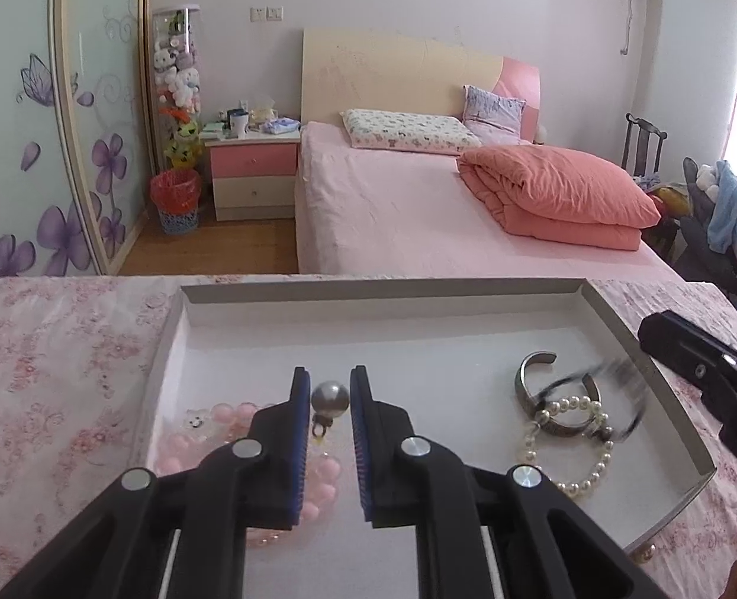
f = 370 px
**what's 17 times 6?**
17 times 6 is 102.

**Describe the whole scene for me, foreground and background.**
A black two-fingered gripper is over a shallow white tray holding a pink beaded bracelet, a pearl-like bracelet and a metal cuff, on a floral cloth. Behind it is a bedroom with a pink bed, a small pink and cream nightstand, and a sliding wardrobe decorated with purple flowers.

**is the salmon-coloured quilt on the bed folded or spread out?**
Folded

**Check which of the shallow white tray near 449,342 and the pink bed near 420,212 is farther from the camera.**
pink bed

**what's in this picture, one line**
A robot-style gripper reaches over a white tray of bracelets, with a pink bedroom in the background.

